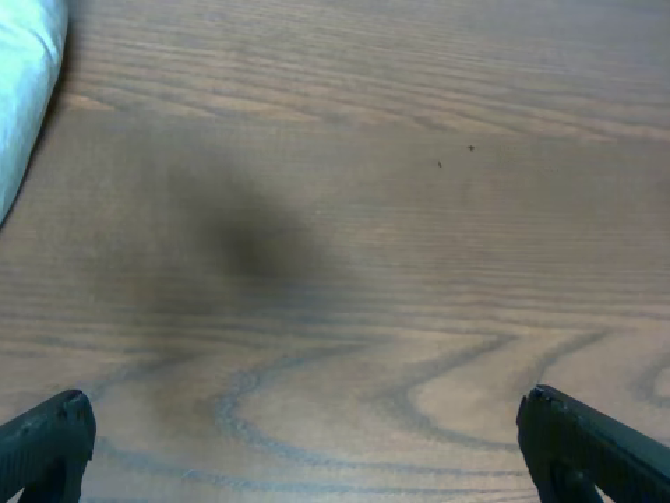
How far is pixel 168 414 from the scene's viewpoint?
258 mm

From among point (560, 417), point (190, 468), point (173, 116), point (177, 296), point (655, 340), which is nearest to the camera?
point (560, 417)

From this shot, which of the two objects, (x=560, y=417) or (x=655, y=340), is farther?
(x=655, y=340)

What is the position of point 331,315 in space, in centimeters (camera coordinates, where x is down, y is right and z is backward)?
(4.3, -0.3, -30.7)

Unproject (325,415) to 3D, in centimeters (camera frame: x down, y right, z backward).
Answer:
(10.2, -0.6, -28.0)

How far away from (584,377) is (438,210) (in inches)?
6.28

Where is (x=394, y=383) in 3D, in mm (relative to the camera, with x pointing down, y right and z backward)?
(86, 38, -299)

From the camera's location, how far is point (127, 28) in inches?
14.16

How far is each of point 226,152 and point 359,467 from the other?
0.234m

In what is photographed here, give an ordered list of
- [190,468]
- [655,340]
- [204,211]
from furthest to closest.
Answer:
1. [655,340]
2. [204,211]
3. [190,468]

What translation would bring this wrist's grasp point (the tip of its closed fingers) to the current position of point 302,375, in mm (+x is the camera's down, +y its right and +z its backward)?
(44, -14, -191)

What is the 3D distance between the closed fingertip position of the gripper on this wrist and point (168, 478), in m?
0.197

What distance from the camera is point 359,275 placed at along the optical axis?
12.71 inches

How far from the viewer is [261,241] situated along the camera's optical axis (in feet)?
1.034

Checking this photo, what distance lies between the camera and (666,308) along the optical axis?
37.8 centimetres

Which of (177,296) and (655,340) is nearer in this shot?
(177,296)

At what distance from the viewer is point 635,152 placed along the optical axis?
0.444 metres

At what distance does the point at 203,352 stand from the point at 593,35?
1.699 ft

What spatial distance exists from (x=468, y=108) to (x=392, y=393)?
0.862 ft

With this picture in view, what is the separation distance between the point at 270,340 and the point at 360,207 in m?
0.122

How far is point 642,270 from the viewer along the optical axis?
0.388m

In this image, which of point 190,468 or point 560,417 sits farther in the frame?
point 190,468

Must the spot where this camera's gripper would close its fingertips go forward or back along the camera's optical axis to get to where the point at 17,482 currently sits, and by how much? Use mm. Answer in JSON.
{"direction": "back", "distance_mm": 27}

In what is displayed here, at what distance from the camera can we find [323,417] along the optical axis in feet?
0.917

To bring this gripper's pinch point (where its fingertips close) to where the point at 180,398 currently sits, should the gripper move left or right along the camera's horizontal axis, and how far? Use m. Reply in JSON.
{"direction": "left", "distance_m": 0.085}

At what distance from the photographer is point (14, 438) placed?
6.7 cm

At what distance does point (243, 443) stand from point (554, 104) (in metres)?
0.407
